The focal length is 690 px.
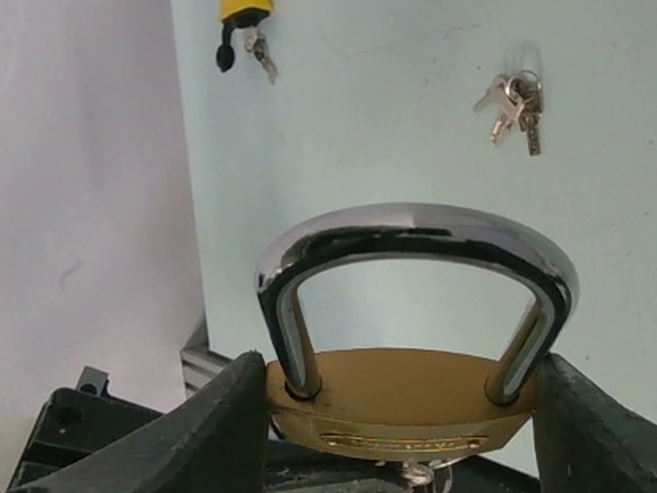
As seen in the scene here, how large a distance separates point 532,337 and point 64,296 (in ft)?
2.34

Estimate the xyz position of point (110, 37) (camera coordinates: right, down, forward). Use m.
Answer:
(-0.226, -0.219, 0.764)

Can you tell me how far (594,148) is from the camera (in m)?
0.39

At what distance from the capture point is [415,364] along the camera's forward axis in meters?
0.15

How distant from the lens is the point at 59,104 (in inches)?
29.09

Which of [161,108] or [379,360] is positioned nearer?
[379,360]

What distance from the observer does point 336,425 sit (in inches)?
5.56

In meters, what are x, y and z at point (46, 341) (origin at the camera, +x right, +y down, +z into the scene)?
(-0.295, 0.101, 0.755)

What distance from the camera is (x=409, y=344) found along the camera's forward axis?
0.55m

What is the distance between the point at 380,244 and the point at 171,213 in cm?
74.8

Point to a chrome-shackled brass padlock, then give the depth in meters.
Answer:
(403, 409), 0.141 meters

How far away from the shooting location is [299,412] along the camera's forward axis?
141 mm

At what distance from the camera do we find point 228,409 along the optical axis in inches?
4.28

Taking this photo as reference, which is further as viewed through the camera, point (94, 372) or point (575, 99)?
point (575, 99)

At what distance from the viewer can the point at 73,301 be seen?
76.8 centimetres

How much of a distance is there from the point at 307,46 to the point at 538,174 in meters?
0.24

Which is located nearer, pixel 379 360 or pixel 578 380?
pixel 578 380

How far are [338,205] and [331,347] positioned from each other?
0.438 feet
